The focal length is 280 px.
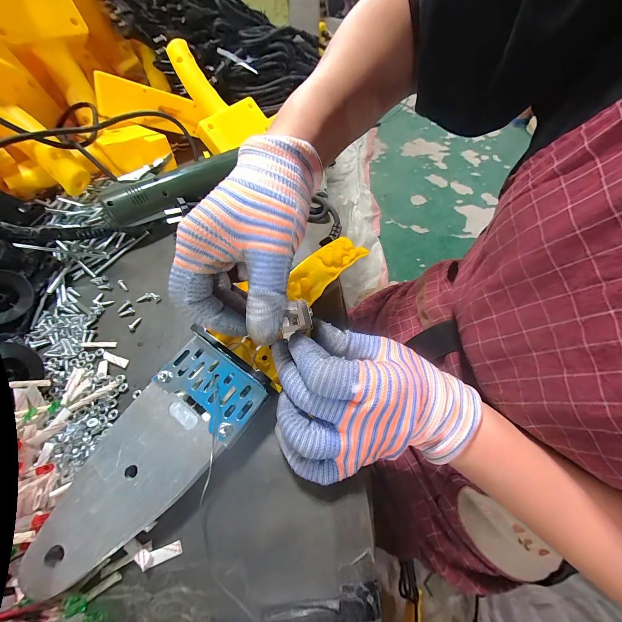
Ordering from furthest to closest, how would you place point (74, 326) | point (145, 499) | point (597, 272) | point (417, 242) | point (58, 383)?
point (417, 242)
point (74, 326)
point (58, 383)
point (145, 499)
point (597, 272)

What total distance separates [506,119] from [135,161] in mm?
384

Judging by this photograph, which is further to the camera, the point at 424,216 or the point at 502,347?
the point at 424,216

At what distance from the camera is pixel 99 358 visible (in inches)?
9.39

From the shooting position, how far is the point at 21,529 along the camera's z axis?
0.163 meters

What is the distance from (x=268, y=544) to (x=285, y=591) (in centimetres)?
2.5

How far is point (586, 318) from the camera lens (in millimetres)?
152

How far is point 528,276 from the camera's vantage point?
0.573ft

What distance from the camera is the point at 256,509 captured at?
182 millimetres

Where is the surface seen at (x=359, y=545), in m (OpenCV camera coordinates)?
(0.031, 0.149, 0.175)

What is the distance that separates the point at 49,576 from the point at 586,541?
31.7cm

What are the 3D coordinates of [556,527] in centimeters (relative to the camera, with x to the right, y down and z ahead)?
(15.9, 14.0, 17.8)

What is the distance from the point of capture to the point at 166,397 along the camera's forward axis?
0.646 ft

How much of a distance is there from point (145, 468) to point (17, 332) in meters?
0.190

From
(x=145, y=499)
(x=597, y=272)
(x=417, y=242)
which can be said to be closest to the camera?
(x=597, y=272)

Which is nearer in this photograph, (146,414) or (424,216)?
(146,414)

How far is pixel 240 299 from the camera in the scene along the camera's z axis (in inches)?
7.75

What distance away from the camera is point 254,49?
1.428 feet

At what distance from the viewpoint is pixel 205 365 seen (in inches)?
8.21

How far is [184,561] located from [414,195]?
5.636ft

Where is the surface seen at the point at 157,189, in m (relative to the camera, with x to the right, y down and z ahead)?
(-0.170, -0.134, 0.306)

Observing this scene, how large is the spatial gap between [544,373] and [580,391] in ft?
0.068
